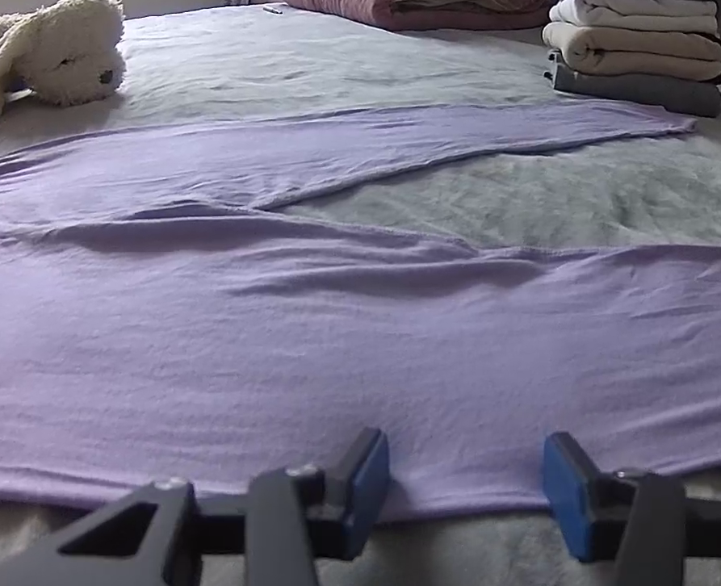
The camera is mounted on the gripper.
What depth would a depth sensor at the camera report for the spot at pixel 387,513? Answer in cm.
Somewhere near 14.3cm.

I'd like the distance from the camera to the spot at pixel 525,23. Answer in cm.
Roughly 113.8cm from the viewpoint.

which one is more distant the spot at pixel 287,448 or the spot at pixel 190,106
The farther one is the spot at pixel 190,106.

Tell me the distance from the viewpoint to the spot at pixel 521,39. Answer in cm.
Somewhere near 99.7cm.

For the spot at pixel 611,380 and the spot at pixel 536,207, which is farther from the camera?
The spot at pixel 536,207 is the farther one.

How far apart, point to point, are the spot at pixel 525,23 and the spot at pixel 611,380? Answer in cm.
I get 114.6cm.

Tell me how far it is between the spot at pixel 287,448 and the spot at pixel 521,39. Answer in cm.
Estimated: 101.9cm.

